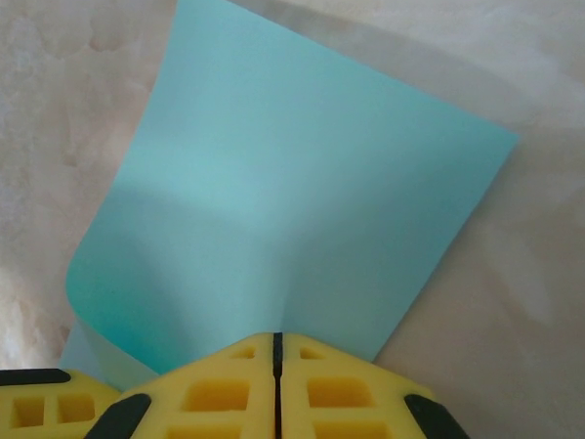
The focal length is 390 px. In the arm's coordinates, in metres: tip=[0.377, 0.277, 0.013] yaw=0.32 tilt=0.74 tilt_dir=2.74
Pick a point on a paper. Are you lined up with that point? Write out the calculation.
Paper: at (293, 192)
Going straight down, the gripper lands at: (286, 350)
Gap right in the picture ≈ 0.003 m
Gap up in the picture ≈ 0.039 m
Picture right, in the arm's axes = (cos(yaw), sin(yaw)) = (cos(0.32), sin(0.32)) = (0.949, 0.315)
Picture up, in the arm's axes = (-sin(yaw), cos(yaw)) = (-0.315, 0.949)
Move = gap right × picture right + gap up × picture up = 0.003 × (0.949, 0.315) + 0.039 × (-0.315, 0.949) = (-0.009, 0.038) m
Goal = tip + move = (0.377, 0.277) + (-0.009, 0.038) = (0.368, 0.315) m
Distance to move = √((-0.009)² + 0.038²) = 0.039 m
Lined up (within 0.02 m)? 0.039 ≥ 0.02, so no
